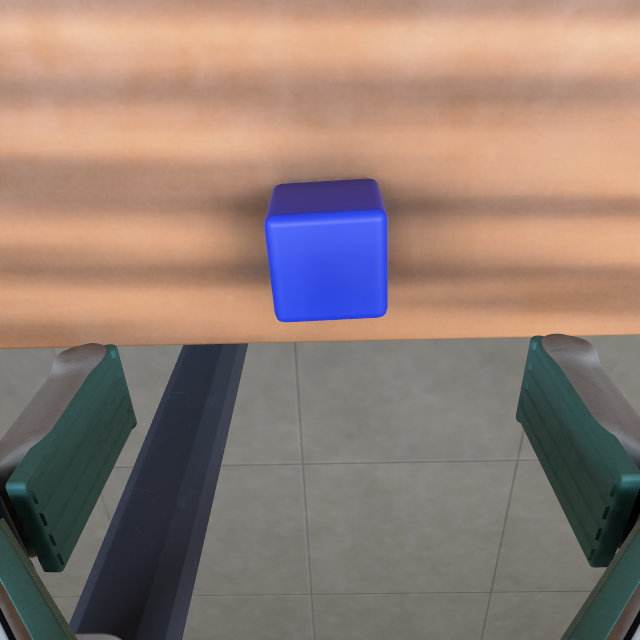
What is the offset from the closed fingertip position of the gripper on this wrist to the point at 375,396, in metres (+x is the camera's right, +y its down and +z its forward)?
(0.143, 0.184, 1.291)

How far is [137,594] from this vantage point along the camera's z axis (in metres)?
0.492

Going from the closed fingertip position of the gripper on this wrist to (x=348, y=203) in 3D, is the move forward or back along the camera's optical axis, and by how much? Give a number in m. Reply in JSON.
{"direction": "forward", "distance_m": 0.068}

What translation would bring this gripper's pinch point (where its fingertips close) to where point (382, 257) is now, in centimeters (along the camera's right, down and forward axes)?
(2.2, -3.8, 6.8)

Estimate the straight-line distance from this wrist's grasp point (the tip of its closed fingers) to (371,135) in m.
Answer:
0.128

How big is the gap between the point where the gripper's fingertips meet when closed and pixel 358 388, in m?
1.292

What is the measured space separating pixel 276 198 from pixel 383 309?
0.060m

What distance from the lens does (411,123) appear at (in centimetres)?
22.2

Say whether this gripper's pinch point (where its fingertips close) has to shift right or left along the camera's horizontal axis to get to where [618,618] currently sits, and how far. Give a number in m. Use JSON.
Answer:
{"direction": "right", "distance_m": 0.037}

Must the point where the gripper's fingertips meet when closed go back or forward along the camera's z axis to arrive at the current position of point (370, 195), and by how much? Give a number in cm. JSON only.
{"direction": "forward", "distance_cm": 7.4}

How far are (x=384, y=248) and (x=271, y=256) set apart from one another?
0.042 m

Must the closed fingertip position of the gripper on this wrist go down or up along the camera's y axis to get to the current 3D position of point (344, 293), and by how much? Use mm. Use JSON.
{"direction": "up", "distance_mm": 25}

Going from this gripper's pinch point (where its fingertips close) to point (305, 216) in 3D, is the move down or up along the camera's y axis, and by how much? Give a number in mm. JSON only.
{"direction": "up", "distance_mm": 51}

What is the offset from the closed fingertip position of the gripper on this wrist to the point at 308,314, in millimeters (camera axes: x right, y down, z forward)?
(-5, -17, 80)

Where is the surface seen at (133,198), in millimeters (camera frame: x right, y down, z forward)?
(-81, -53, 239)

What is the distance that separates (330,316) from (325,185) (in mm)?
54

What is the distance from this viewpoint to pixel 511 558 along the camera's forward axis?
1749 millimetres

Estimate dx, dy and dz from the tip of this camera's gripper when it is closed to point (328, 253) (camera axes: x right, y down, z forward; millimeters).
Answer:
(2, -39, 67)

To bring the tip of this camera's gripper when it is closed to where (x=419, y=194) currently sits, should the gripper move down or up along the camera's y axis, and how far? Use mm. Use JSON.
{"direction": "up", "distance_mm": 68}

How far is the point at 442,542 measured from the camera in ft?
5.621
